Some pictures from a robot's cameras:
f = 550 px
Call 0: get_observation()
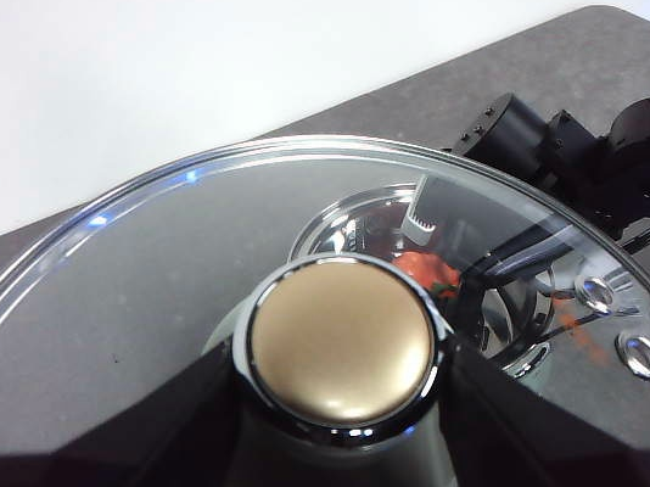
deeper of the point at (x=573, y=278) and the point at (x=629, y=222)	the point at (x=629, y=222)
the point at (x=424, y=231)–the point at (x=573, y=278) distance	6.1 centimetres
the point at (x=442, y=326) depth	11.3 centimetres
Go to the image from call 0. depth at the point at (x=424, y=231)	23.4 centimetres
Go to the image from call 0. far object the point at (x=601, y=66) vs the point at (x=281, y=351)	the point at (x=601, y=66)
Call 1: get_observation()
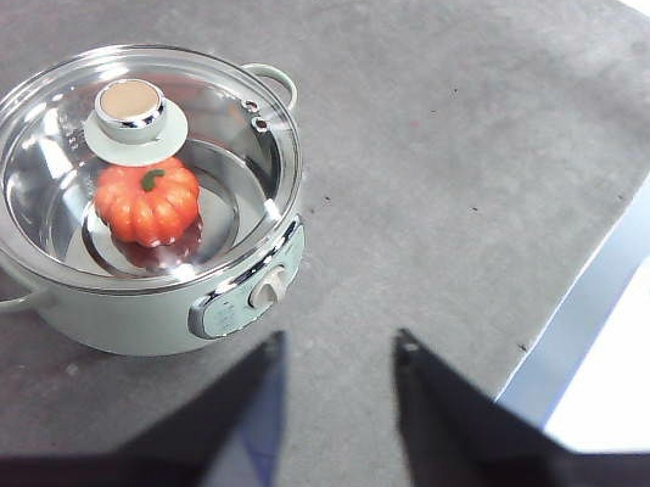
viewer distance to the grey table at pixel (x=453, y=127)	66.7 centimetres
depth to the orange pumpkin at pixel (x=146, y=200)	43.8 centimetres
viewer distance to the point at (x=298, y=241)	46.7 centimetres
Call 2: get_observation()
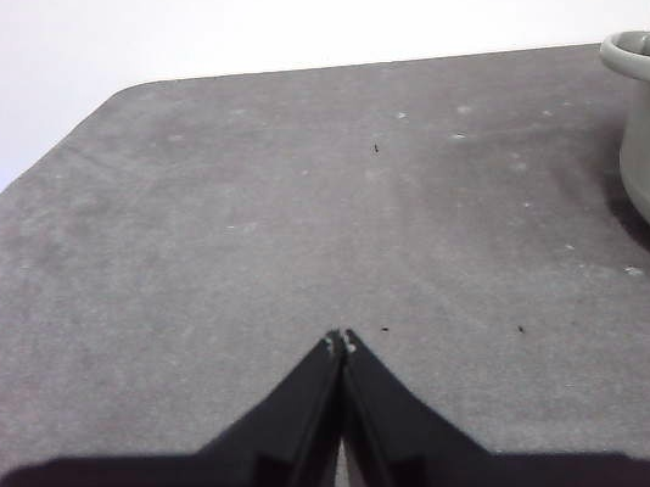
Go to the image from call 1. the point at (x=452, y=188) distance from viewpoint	61.9 centimetres
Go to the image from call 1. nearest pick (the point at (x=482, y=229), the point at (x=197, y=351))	the point at (x=197, y=351)
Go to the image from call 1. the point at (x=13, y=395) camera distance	46.7 centimetres
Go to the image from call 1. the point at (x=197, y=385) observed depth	48.3 centimetres
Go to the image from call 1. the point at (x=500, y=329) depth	53.2 centimetres
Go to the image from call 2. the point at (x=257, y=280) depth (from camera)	36.2 centimetres
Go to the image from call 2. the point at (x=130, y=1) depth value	72.1 centimetres
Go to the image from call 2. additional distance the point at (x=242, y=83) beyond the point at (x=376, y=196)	30.3 centimetres
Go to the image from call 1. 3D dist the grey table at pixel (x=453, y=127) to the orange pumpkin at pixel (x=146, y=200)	38.9 centimetres
